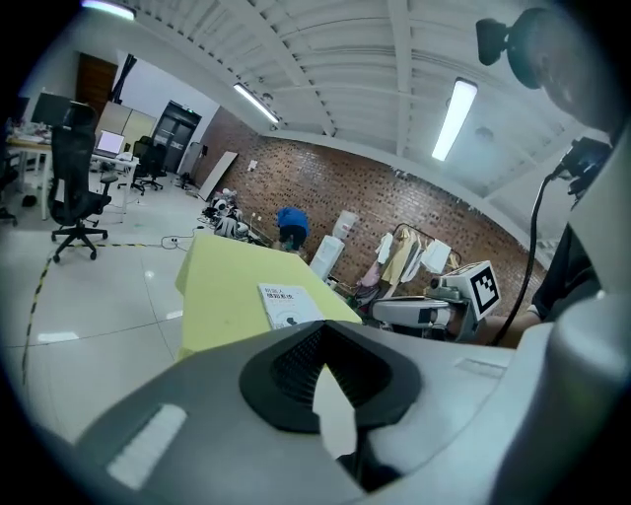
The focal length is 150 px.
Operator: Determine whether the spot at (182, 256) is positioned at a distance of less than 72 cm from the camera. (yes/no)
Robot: No
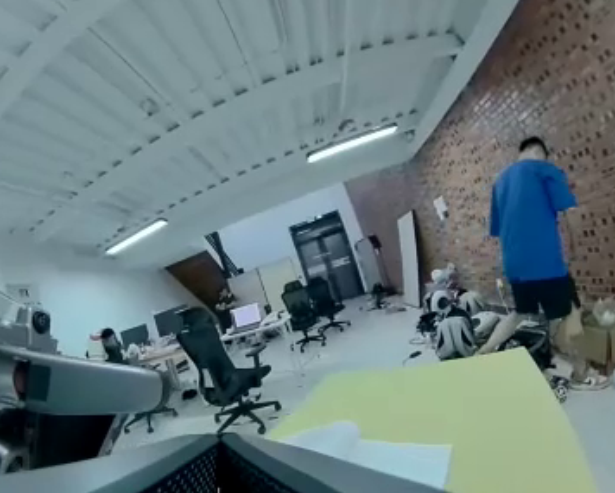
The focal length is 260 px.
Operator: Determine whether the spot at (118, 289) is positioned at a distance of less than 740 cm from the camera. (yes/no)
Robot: Yes
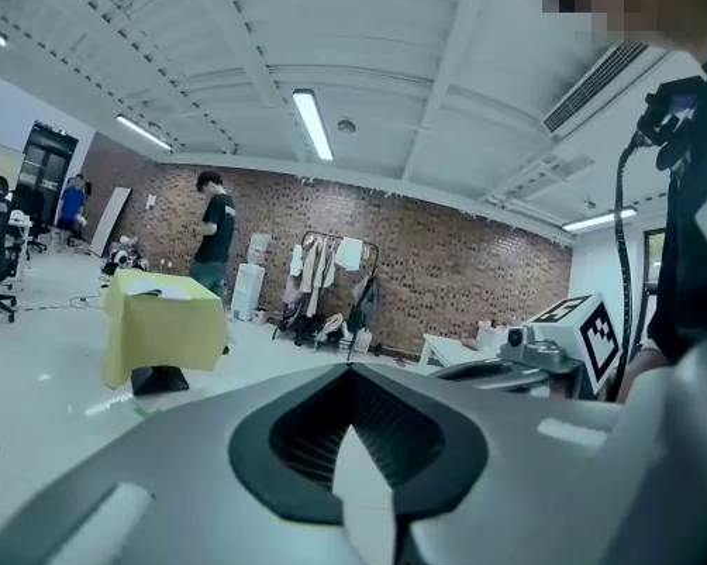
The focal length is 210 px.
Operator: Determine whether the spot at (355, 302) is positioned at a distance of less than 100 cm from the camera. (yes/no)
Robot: No
